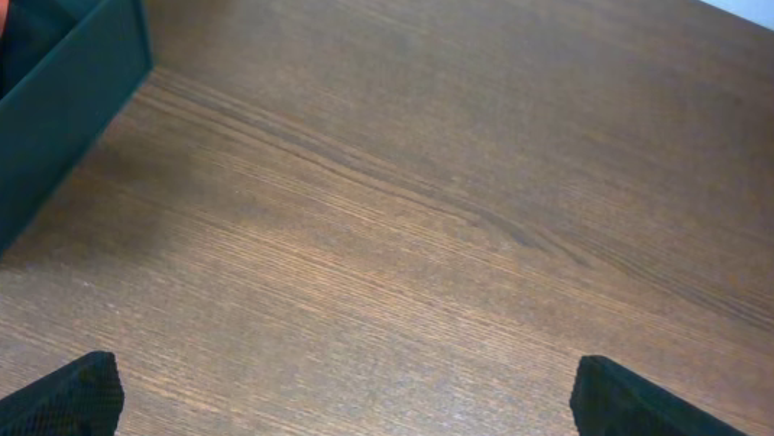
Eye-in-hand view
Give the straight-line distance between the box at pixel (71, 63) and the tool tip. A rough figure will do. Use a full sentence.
The distance separating the box at pixel (71, 63) from the fingertips is 261 millimeters.

